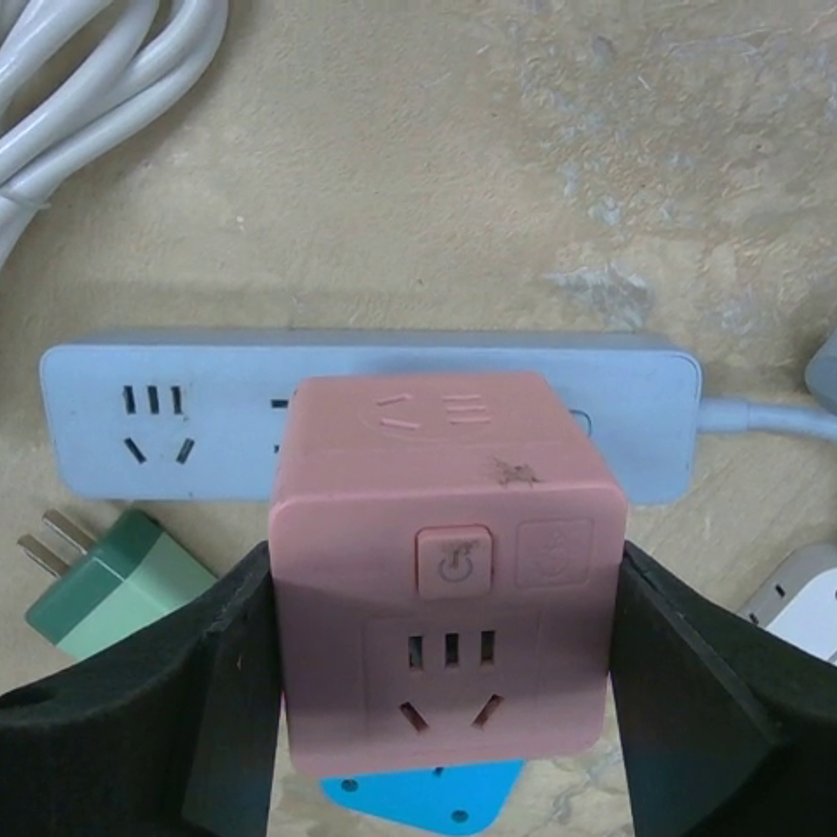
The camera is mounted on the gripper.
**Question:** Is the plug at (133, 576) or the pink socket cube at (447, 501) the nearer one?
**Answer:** pink socket cube

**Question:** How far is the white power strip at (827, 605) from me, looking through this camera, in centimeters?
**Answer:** 23.5

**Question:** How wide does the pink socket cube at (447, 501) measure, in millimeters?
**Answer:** 55

